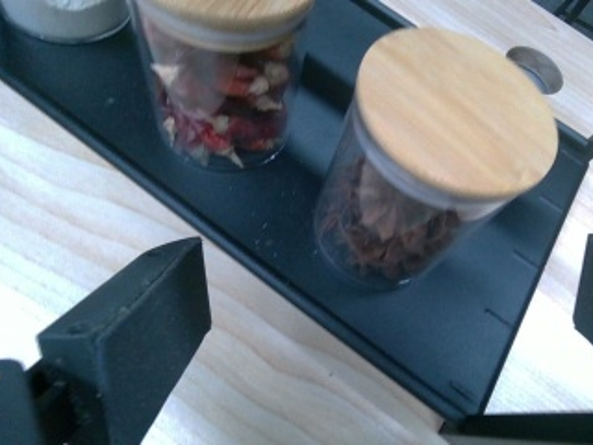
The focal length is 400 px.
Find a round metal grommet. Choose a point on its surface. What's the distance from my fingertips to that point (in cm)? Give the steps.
Where the fingertips would meet: at (385, 245), depth ≈ 11.2 cm
Round metal grommet: at (534, 65), depth ≈ 32.7 cm
Forward = object depth − fingertip depth = 32.7 − 11.2 = 21.5 cm
Right of the fingertips ≈ 13.9 cm
Down from the fingertips ≈ -13.4 cm
Total distance = √(forward² + right² + down²) = √(21.5² + 13.9² + (-13.4)²) = 28.9 cm
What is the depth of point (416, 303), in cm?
18.6
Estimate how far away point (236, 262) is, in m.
0.187
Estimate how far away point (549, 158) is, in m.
0.125
